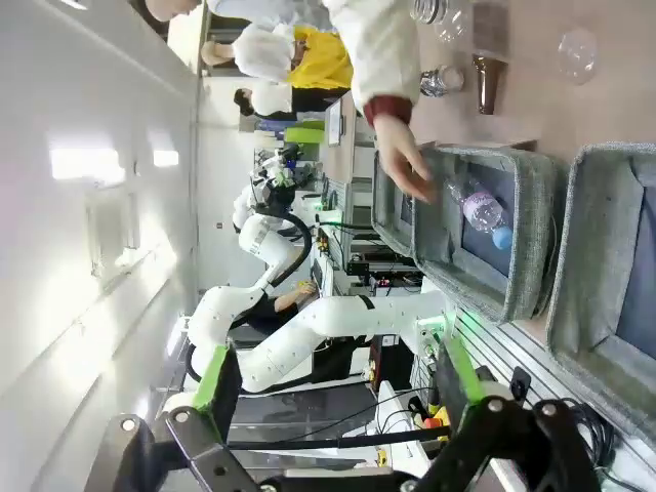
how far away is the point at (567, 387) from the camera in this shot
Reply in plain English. The point at (567, 387) sits about 0.53 meters away.
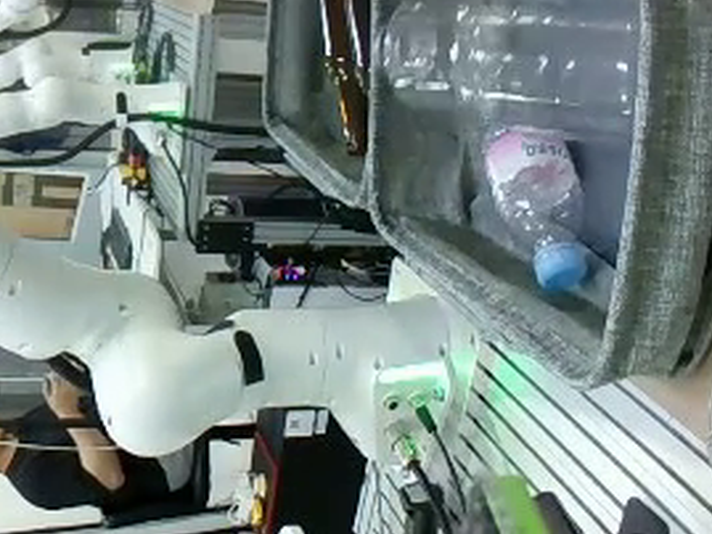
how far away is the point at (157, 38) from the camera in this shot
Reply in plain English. The point at (157, 38) sits about 2.67 meters away.
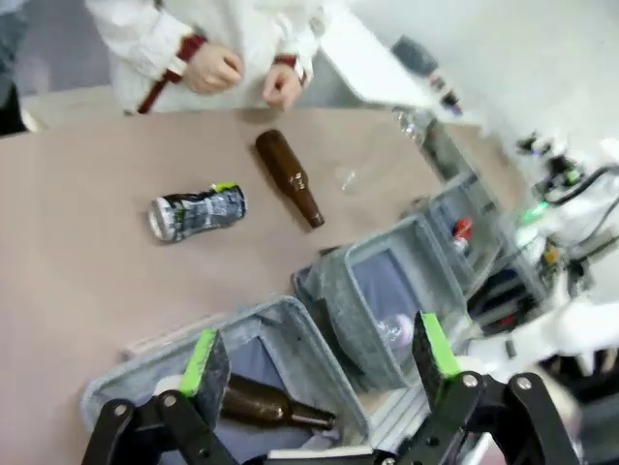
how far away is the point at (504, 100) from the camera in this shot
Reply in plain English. The point at (504, 100) sits about 2.82 meters away.
